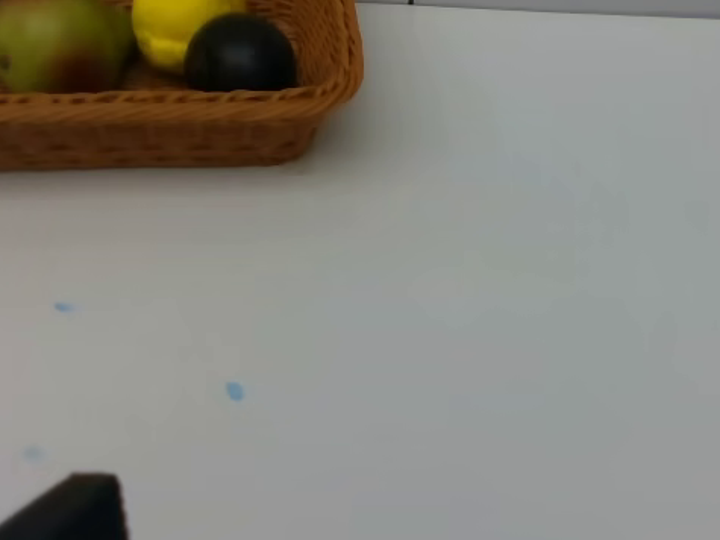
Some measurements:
Question: Looking at this frame, should the TCP go left to align with the tan basket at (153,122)? True or false?
Answer: True

Question: Is the tan basket beyond where the jaws end up after a 80 centimeters advance along their pointing direction? True or false?
Answer: False

